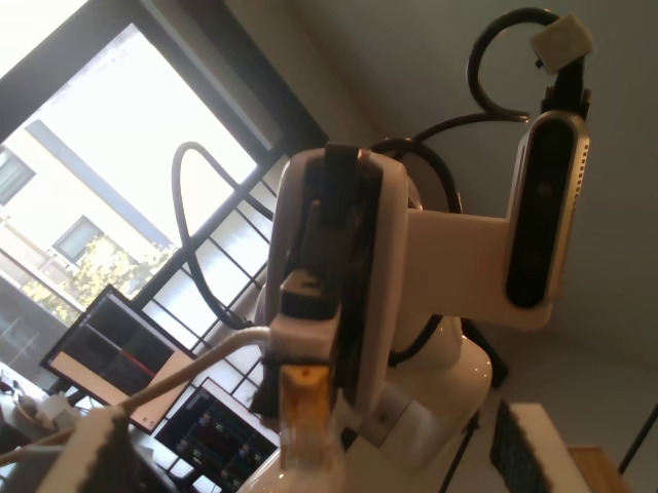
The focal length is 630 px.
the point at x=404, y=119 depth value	2.63 m
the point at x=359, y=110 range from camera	2.79 m
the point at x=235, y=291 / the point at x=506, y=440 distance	2.68 m
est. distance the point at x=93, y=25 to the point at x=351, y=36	1.05 m
